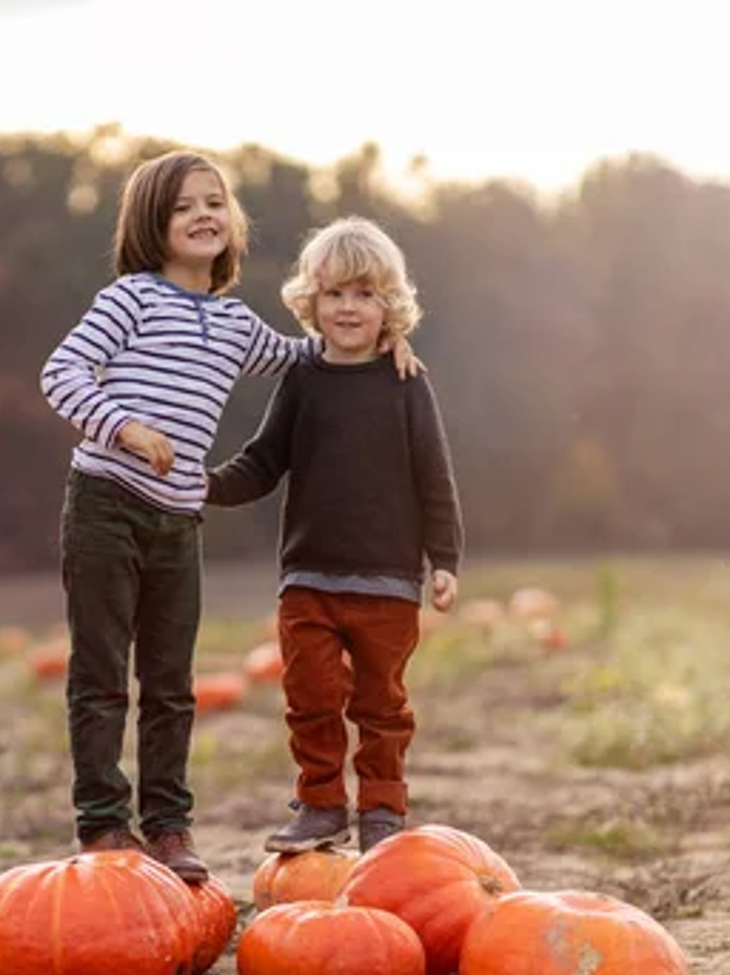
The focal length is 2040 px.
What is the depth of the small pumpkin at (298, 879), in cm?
498.0
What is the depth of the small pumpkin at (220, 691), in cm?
1127.3
